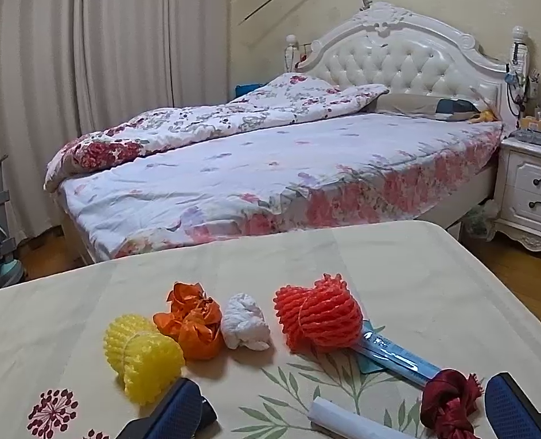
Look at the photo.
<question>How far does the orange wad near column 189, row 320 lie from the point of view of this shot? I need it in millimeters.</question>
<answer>Approximately 258mm.</answer>
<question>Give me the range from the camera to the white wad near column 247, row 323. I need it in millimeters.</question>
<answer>It's roughly 253mm from the lens.</answer>
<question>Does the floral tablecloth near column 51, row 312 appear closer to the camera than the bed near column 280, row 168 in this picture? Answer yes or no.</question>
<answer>yes</answer>
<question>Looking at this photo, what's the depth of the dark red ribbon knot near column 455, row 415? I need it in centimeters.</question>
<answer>It's about 16.0cm away.</answer>
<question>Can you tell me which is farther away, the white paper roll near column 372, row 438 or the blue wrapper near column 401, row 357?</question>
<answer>The blue wrapper lies farther out.</answer>
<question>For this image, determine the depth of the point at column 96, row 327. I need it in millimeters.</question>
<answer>Approximately 322mm.</answer>
